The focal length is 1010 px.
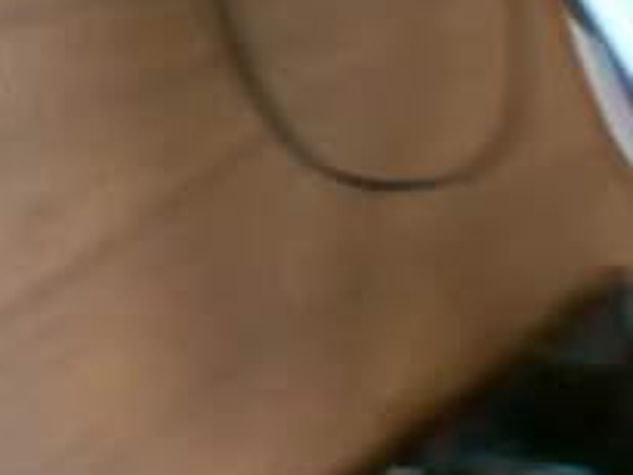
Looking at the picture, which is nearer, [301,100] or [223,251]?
[223,251]

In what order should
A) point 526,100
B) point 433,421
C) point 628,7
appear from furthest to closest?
point 526,100
point 433,421
point 628,7

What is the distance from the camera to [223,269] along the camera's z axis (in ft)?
1.701

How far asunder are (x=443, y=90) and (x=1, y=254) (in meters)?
0.293

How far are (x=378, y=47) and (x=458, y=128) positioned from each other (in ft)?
0.261

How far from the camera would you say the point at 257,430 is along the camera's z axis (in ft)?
1.733

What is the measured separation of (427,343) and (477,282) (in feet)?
0.188

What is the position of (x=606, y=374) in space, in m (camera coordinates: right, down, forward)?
(0.155, 0.073, 0.531)

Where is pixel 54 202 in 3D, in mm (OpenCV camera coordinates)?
(-118, -17, 465)

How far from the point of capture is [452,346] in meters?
0.617

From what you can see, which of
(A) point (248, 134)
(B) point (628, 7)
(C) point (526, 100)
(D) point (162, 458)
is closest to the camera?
(B) point (628, 7)

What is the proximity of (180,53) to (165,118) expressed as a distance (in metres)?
0.035

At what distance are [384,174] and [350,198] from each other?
0.030 metres

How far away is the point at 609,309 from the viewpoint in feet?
2.341

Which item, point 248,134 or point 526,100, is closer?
point 248,134

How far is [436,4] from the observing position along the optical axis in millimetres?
622

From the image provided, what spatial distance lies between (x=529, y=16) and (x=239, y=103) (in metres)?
0.252

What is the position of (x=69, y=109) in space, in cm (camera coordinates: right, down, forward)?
(-11.3, -6.0, 47.0)

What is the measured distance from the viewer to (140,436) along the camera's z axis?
0.487m

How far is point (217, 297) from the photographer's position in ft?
1.695

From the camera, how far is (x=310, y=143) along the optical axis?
0.557 meters

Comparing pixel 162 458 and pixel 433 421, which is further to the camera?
pixel 433 421

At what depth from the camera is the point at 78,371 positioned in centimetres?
47.0
